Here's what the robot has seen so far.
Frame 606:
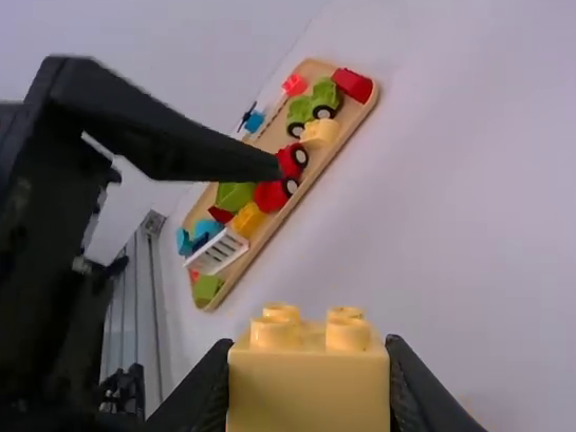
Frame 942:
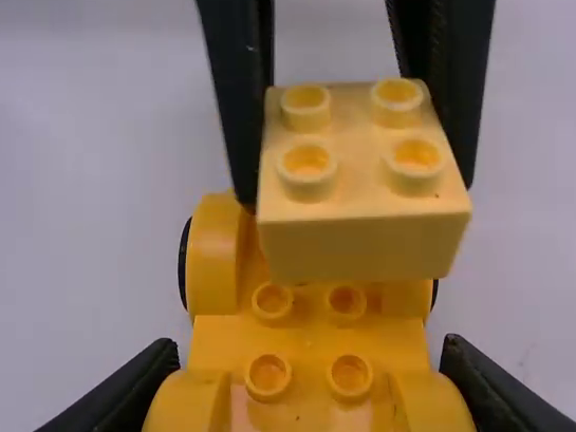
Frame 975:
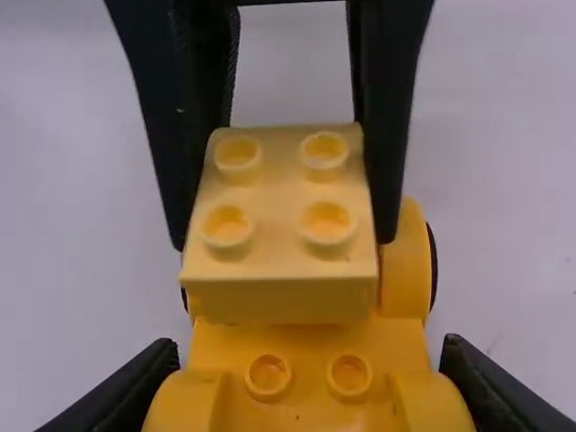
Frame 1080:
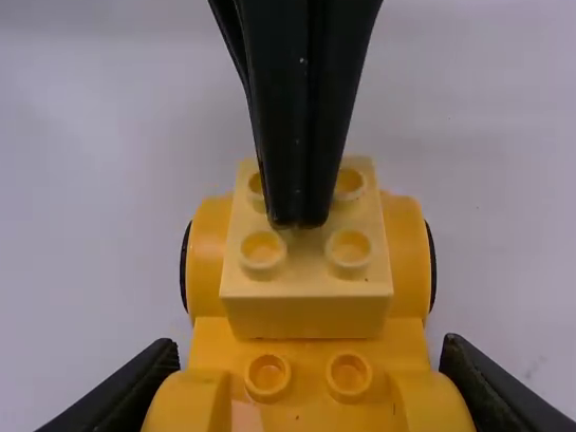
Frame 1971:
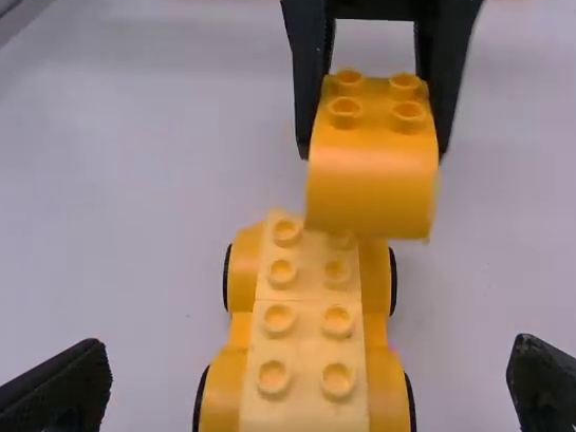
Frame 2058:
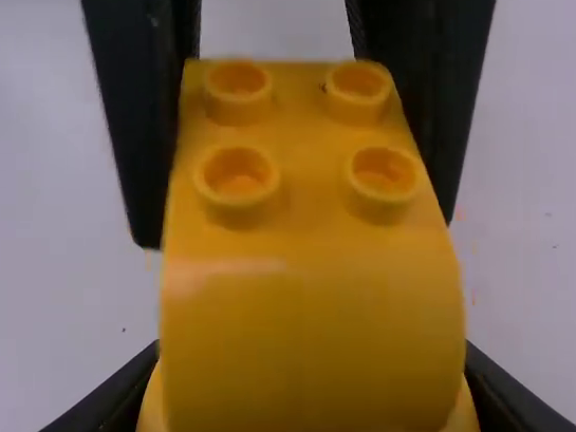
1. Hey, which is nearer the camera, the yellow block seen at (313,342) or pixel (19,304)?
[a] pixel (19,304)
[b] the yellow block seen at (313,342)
[b]
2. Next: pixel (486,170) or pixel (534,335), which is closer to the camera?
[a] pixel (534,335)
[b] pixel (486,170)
[a]
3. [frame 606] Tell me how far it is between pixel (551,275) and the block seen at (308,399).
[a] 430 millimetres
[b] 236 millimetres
[b]
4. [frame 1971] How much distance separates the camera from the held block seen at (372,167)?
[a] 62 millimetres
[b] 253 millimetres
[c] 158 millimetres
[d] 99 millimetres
[d]
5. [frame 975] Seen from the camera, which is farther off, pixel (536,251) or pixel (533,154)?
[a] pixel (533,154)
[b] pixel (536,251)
[a]
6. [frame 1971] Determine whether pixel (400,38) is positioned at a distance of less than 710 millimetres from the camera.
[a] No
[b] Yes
[b]
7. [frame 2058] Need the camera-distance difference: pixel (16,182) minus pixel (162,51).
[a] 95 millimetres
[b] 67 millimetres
[a]
